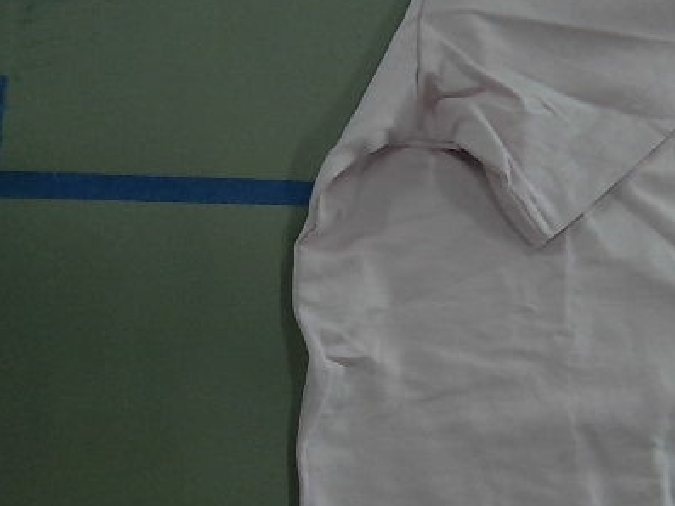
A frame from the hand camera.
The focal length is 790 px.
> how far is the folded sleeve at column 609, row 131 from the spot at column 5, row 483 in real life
25 cm
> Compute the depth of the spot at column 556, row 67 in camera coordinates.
31 cm
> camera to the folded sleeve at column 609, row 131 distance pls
30 cm
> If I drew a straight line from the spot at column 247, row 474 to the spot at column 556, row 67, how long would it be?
19 cm
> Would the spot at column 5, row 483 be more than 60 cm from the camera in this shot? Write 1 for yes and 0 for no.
0
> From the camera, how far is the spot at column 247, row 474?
27 cm
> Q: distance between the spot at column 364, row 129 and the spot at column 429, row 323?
8 cm
